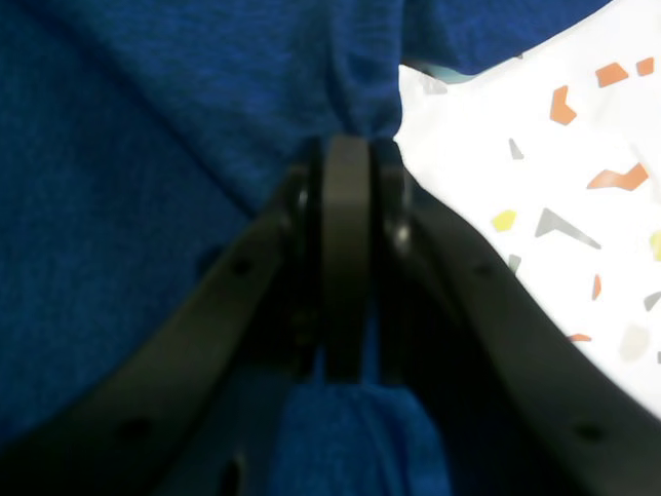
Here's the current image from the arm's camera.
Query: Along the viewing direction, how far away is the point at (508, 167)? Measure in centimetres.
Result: 18.3 cm.
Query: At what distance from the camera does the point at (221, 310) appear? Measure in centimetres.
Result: 7.6 cm.
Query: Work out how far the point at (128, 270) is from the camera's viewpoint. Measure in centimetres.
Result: 17.5 cm.
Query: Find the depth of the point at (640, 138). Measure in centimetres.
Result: 18.3 cm.
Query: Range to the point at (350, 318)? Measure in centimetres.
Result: 9.7 cm.
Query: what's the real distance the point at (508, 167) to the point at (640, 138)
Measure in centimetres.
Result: 4.6 cm.
